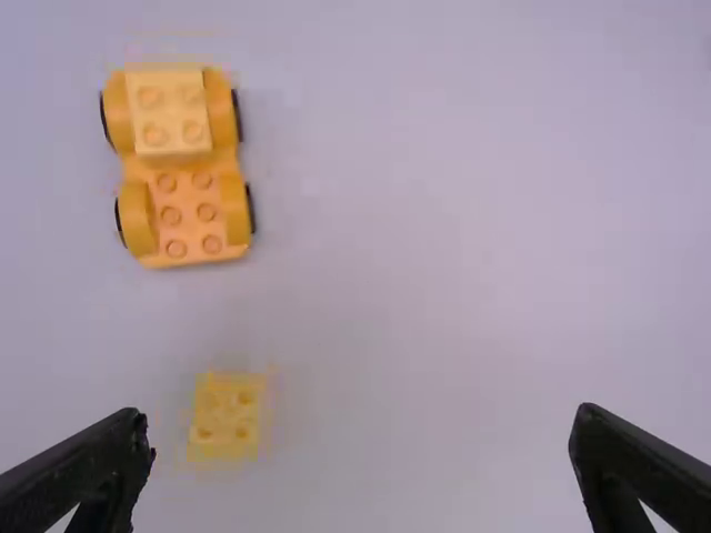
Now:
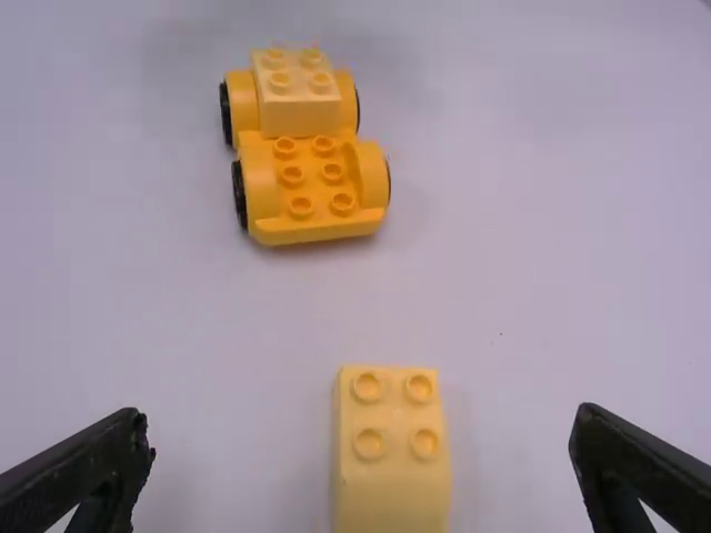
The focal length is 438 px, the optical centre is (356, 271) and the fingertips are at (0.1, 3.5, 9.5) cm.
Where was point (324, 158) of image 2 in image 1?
[200, 192]
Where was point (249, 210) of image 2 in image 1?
[128, 246]
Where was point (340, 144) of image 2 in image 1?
[216, 177]
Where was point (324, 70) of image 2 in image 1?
[197, 110]
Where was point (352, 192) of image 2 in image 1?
[221, 231]
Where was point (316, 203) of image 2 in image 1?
[189, 244]
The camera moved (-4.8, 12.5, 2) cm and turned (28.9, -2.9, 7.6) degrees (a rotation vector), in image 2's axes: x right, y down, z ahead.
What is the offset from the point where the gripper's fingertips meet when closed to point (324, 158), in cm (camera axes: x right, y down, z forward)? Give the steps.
In image 1: (200, 192)
Lens distortion: small
With the camera's turn undone = (200, 192) rotated by (-28.9, 2.9, -7.6) degrees = (224, 439)
Disparity in y = 439 - 158 = 281 px
Pixels from centre = 439 - 271 = 168 px
Depth = (focal length · move down - pixels from centre · move ahead) / disparity = (438 · 12.5 - 168 · 2) / 281 = (5475 - 336) / 281 = 5139 / 281 = 18.3 cm
Right of the camera = (x - centre x) · depth / focal length = (324 - 356) · 18.3 / 438 = -1.3 cm
Down from the camera = (y - centre y) · depth / focal length = (158 - 271) · 18.3 / 438 = -4.7 cm
Offset = (right, down, depth) - fingertips = (-1.3, -4.7, 18.3) - (0.1, 3.5, 9.5) = (-1.4, -8.2, 8.8) cm
Between the fingers? no
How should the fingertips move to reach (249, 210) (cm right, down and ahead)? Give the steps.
In image 1: (128, 246)
Lens distortion: small
With the camera's turn undone = (128, 246) rotated by (-28.9, 2.9, -7.6) degrees = (144, 512)
Disparity in y = 512 - 210 = 302 px
Pixels from centre = 512 - 271 = 241 px
Depth = (focal length · move down - pixels from centre · move ahead) / disparity = (438 · 12.5 - 241 · 2) / 302 = (5475 - 482) / 302 = 4993 / 302 = 16.5 cm
Right of the camera = (x - centre x) · depth / focal length = (249 - 356) · 16.5 / 438 = -4.0 cm
Down from the camera = (y - centre y) · depth / focal length = (210 - 271) · 16.5 / 438 = -2.3 cm
Offset = (right, down, depth) - fingertips = (-4.0, -2.3, 16.5) - (0.1, 3.5, 9.5) = (-4.1, -5.8, 7.0) cm
Between the fingers? no
